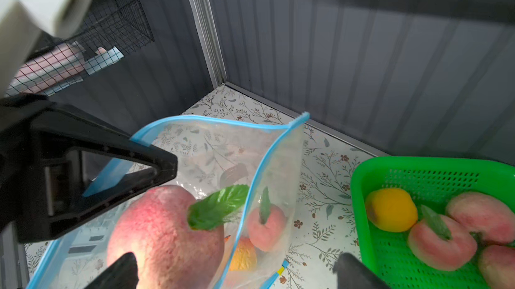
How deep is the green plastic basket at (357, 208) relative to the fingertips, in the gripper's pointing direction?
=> 191 mm
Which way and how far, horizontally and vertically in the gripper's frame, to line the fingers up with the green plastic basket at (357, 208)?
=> right 184 mm and down 141 mm
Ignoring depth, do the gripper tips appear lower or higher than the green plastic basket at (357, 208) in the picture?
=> lower
